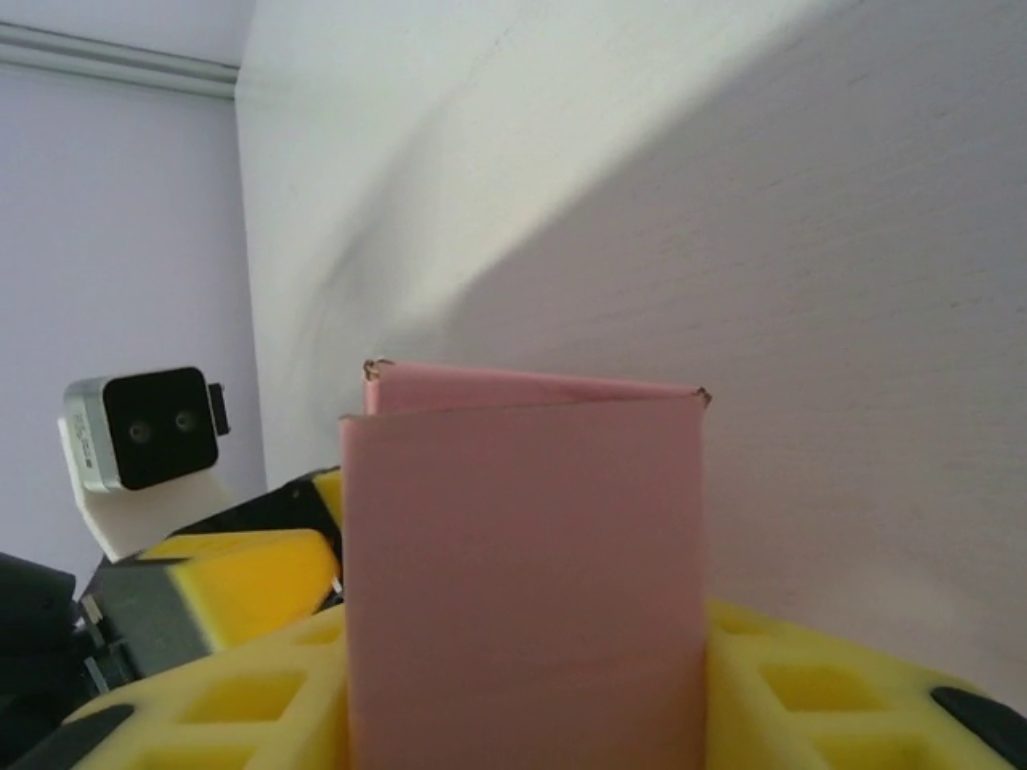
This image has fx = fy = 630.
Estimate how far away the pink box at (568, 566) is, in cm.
7.1
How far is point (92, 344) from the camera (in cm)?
59.3
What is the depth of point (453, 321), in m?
0.240
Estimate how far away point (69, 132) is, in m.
0.600
